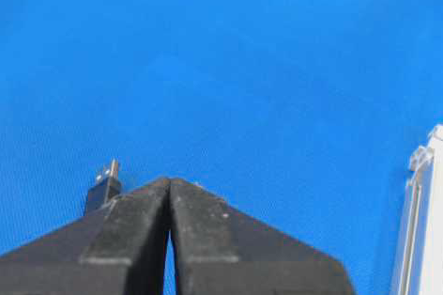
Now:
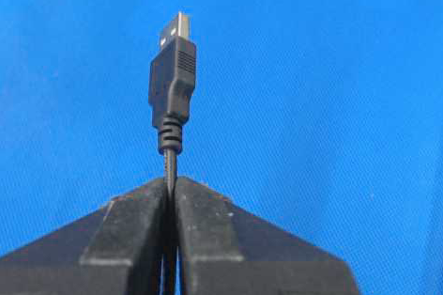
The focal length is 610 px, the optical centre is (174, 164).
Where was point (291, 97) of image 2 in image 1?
[247, 198]
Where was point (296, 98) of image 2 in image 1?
[251, 199]
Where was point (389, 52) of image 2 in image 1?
[336, 177]
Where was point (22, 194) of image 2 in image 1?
out of view
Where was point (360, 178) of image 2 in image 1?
hidden
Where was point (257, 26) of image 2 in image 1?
[223, 136]
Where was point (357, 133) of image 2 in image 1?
[303, 238]
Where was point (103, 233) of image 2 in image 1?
on the gripper
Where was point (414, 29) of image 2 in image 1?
[358, 163]
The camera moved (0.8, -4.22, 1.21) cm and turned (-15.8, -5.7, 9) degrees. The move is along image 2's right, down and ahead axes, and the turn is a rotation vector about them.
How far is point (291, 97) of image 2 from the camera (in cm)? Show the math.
Match in image 1: (247, 198)
Lens distortion: small
Without the rotation = (247, 198) rotated by (15.8, 5.7, -9) degrees = (303, 10)
Parallax in y = 10 - 97 = -87 px
Pixels from centre = 10 - 164 = -154 px
Depth = (focal length * move down - pixels from centre * move ahead) / parallax = (610 * (-4.22) - (-154) * 1.21) / (-87) = (-2574.2 - (-186.34)) / (-87) = -2387.86 / (-87) = 27.4 cm
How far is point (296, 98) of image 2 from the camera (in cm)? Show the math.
Match in image 1: (251, 199)
Lens distortion: small
Without the rotation = (251, 199) rotated by (15.8, 5.7, -9) degrees = (308, 10)
Parallax in y = 10 - 98 = -88 px
Pixels from centre = 10 - 164 = -154 px
Depth = (focal length * move down - pixels from centre * move ahead) / parallax = (610 * (-4.22) - (-154) * 1.21) / (-88) = (-2574.2 - (-186.34)) / (-88) = -2387.86 / (-88) = 27.1 cm
